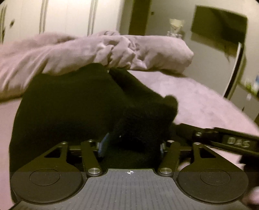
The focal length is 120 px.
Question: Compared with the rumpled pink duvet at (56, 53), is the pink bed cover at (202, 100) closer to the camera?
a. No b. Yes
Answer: a.

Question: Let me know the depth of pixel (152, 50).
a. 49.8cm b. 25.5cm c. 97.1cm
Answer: a.

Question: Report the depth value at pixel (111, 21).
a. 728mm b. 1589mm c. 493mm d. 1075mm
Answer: b.

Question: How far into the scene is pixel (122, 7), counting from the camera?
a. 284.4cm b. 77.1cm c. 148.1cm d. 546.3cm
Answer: c.

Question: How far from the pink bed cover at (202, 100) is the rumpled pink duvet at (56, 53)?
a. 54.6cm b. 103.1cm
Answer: a.

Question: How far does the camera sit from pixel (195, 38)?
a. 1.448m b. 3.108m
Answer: a.

